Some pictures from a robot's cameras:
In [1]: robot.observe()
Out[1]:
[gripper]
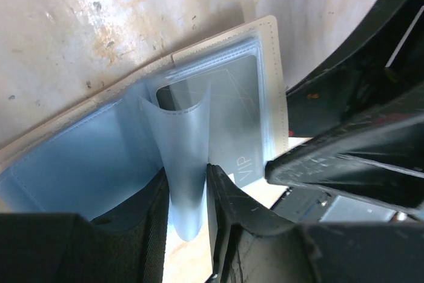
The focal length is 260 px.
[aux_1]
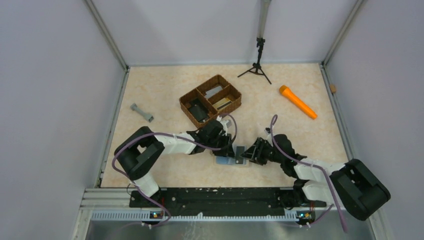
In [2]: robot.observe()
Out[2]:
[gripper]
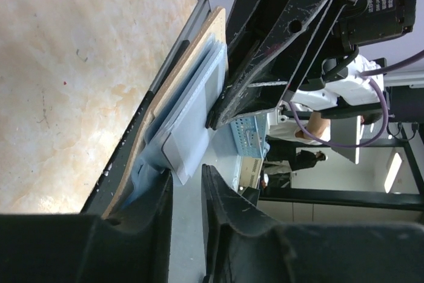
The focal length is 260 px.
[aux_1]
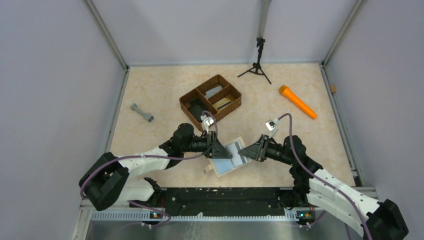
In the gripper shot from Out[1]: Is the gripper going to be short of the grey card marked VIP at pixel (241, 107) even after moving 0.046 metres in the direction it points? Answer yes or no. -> no
